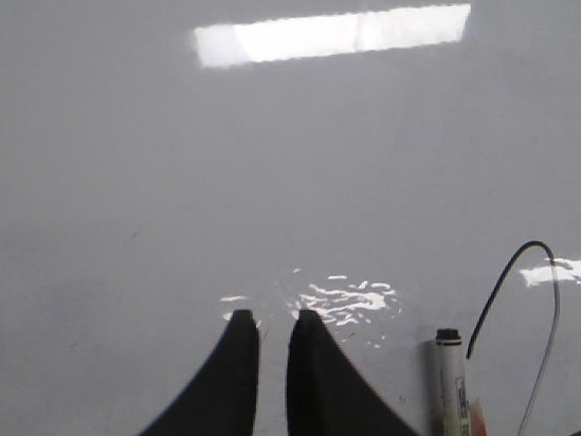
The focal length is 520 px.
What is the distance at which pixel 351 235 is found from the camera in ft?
1.120

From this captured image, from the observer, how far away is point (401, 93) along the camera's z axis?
0.359 meters

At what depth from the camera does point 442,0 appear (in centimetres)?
37.3

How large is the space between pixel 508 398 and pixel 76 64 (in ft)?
1.138

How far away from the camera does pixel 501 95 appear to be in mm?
375

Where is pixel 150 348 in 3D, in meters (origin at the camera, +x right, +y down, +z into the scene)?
(-0.082, 0.076, 0.308)

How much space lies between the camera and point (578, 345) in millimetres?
368

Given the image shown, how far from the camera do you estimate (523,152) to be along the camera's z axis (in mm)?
374

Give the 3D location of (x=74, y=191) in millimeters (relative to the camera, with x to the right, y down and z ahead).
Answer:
(-128, -16, 306)

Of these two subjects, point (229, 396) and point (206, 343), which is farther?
point (206, 343)

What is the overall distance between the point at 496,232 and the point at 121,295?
0.820 ft

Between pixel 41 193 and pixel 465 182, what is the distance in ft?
0.892

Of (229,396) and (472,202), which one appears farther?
(472,202)

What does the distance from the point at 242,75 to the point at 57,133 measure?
0.119m

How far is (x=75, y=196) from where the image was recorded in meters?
0.306

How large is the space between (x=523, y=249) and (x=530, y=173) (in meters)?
0.054

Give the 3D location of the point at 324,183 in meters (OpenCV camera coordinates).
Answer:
(0.022, -0.023, 0.341)

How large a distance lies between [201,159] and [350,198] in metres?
0.100

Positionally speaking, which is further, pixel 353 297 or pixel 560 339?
pixel 560 339

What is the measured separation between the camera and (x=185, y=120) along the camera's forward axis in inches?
12.79

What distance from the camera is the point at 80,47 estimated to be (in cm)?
31.5

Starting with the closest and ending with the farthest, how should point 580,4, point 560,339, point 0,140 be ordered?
point 0,140, point 560,339, point 580,4

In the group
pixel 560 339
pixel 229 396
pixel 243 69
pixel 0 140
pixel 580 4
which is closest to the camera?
pixel 229 396
